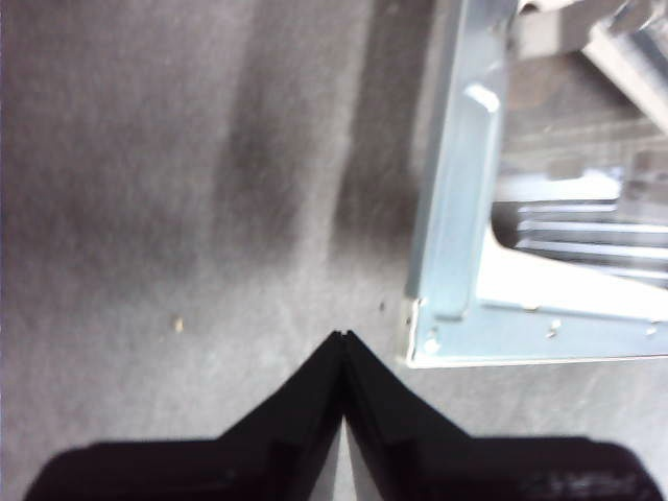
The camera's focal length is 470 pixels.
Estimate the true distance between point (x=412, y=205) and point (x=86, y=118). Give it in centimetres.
12.7cm.
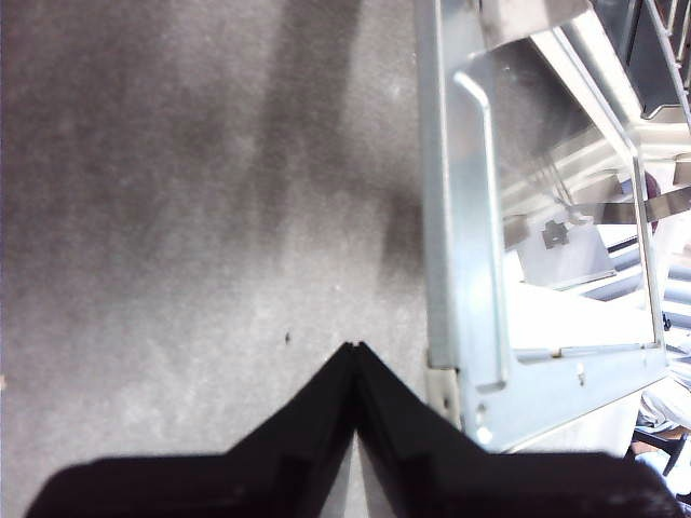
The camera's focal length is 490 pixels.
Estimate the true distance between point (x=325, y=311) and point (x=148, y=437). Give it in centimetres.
7.7cm.
